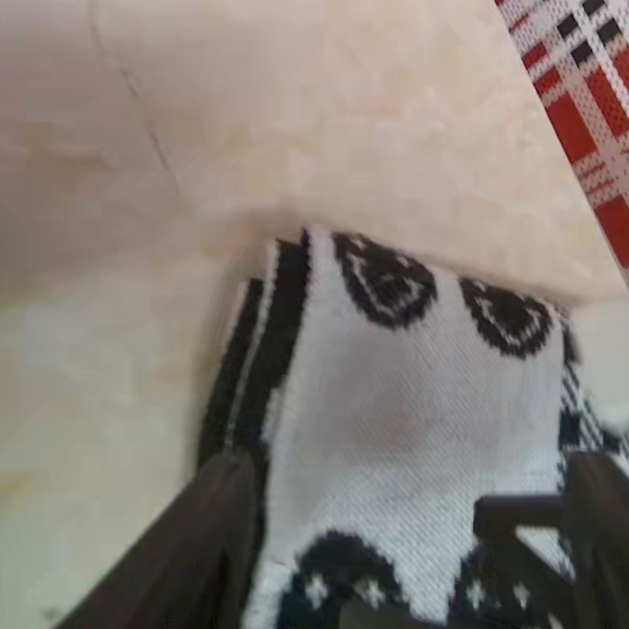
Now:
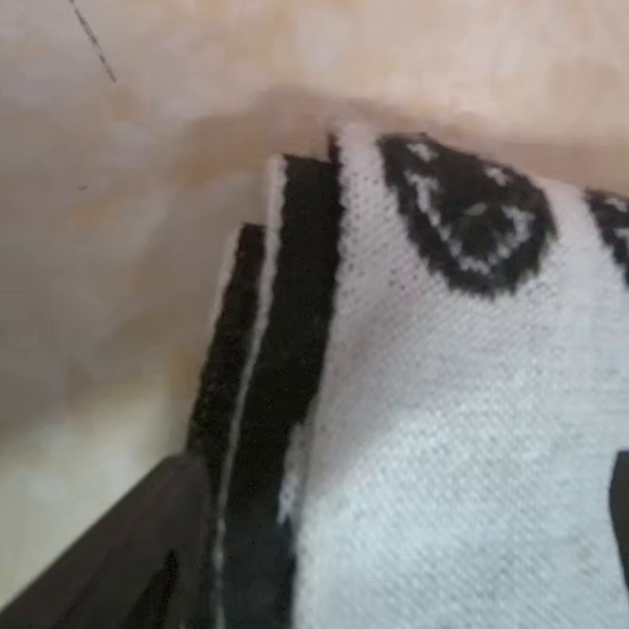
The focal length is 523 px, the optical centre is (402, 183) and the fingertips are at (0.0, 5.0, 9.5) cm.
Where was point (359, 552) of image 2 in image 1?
[305, 470]
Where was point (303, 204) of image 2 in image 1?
[287, 266]
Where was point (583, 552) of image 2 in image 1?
[442, 493]
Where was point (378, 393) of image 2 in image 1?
[322, 376]
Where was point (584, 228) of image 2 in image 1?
[454, 296]
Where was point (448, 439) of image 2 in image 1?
[362, 411]
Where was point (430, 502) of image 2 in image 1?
[350, 448]
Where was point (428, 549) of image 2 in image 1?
[345, 478]
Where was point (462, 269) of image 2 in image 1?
[376, 310]
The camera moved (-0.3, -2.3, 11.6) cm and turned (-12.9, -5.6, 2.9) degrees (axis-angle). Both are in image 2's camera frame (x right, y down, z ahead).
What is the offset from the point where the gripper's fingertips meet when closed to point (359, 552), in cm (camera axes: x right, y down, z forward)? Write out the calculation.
In image 1: (305, 470)
Lens distortion: small
Without the rotation = (305, 470) rotated by (12.9, 5.6, -2.9) degrees = (374, 332)
Parallax in y = 332 - 552 = -220 px
Pixels from centre = 332 - 183 = 149 px
Depth = (focal length * move down - pixels from centre * move ahead) / parallax = (523 * (-2.3) - 149 * 11.6) / (-220) = (-1202.9 - 1728.4) / (-220) = -2931.3 / (-220) = 13.3 cm
Right of the camera: about -1.1 cm
Down from the camera: about 8.8 cm
From the fingertips = (right, down, depth) - fingertips = (-1.1, 8.8, 13.3) - (0.0, 5.0, 9.5) = (-1.1, 3.8, 3.8) cm
Between the fingers? no
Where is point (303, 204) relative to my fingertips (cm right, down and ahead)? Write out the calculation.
In image 1: (287, 266)
Lens distortion: small, but non-square pixels can throw off triangulation
Estimated depth: about 14.3 cm
Right of the camera = (x - centre x) * depth / focal length = (303 - 402) * 14.3 / 523 = -2.7 cm
Down from the camera = (y - centre y) * depth / focal length = (204 - 183) * 14.3 / 523 = 0.6 cm
From the fingertips = (right, down, depth) - fingertips = (-2.7, 0.6, 14.3) - (0.0, 5.0, 9.5) = (-2.7, -4.4, 4.8) cm
Between the fingers? no
